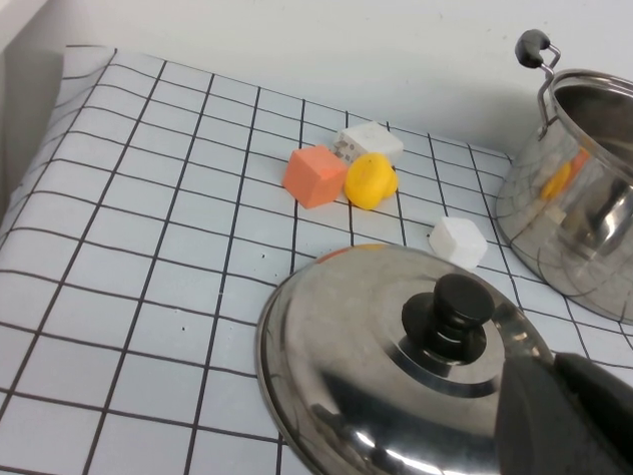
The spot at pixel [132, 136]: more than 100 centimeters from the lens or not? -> No
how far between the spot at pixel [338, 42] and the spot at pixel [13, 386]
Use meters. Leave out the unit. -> 0.48
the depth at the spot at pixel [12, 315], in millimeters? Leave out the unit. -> 356
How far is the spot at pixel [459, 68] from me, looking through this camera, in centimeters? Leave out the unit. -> 68
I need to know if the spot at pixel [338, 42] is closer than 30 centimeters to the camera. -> No
